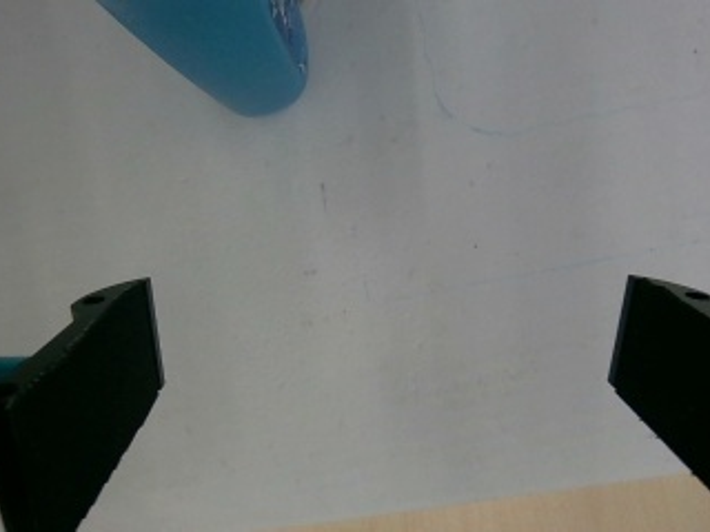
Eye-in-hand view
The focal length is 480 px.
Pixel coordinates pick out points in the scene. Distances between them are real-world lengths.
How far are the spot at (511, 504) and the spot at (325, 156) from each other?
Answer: The direct distance between the spot at (511, 504) and the spot at (325, 156) works out to 8.4 inches.
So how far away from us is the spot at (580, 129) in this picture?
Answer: The spot at (580, 129) has a depth from the camera of 9.6 inches.
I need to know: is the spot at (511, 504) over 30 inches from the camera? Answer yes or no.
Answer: No
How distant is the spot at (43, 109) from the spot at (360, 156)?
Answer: The segment joining the spot at (360, 156) and the spot at (43, 109) has a length of 6.6 inches.
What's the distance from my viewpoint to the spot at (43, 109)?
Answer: The estimated depth of the spot at (43, 109) from the camera is 9.5 inches.
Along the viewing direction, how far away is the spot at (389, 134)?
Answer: The spot at (389, 134) has a depth from the camera of 9.6 inches.
